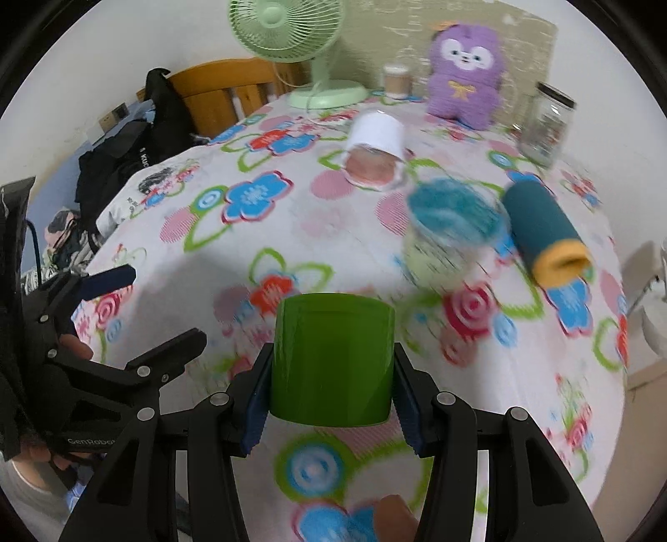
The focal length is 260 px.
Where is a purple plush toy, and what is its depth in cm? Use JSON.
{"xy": [475, 98], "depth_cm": 29.9}
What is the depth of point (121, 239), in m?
0.286
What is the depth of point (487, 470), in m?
0.122
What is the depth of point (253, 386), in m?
0.081
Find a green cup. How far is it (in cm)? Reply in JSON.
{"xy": [332, 373], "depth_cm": 8.3}
